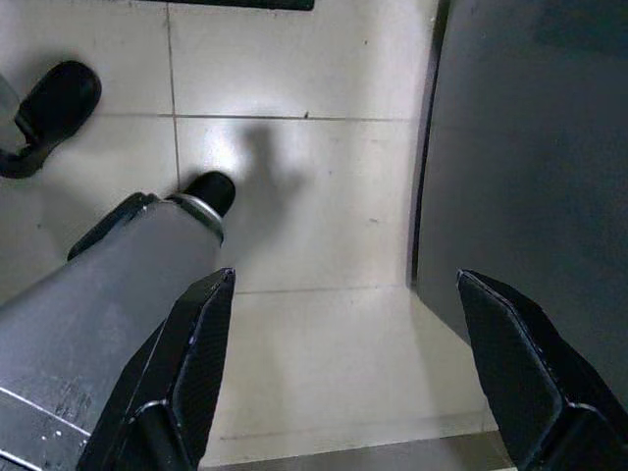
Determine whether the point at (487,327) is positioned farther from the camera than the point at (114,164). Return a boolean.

false

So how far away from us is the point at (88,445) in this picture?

0.064 m

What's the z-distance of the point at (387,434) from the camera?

0.782 m

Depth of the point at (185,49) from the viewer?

0.571 m

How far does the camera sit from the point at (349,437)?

0.769 m

